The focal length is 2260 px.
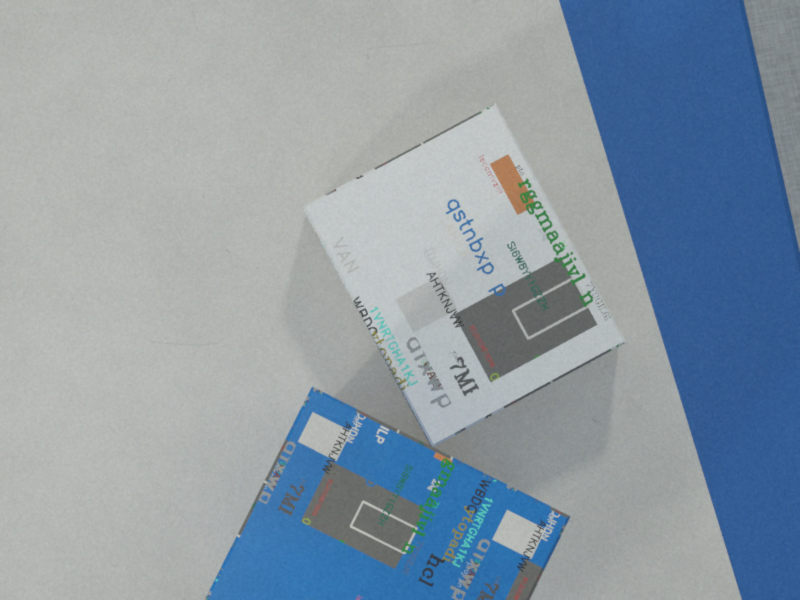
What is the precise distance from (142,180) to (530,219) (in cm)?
13.1

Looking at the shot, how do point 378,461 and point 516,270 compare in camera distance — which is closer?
point 378,461

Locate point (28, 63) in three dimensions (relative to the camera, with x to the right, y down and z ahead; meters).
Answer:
(-0.124, -0.079, 0.754)

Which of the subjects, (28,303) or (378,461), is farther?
(28,303)

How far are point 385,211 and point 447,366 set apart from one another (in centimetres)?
5.4

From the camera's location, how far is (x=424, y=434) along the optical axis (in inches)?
29.32

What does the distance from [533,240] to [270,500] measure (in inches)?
7.96

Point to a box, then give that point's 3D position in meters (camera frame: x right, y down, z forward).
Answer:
(463, 275), at (0.020, -0.008, 0.725)

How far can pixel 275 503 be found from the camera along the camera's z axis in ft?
1.80

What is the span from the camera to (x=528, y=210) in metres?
0.73

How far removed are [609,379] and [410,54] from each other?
0.13 meters

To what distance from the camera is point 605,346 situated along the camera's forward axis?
724mm

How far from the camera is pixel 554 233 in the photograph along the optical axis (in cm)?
72.6

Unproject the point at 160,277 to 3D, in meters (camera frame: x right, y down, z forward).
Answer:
(-0.079, -0.007, 0.750)

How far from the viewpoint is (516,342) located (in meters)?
0.72

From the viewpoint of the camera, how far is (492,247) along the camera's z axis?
2.380 ft

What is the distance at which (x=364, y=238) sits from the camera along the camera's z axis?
28.56 inches
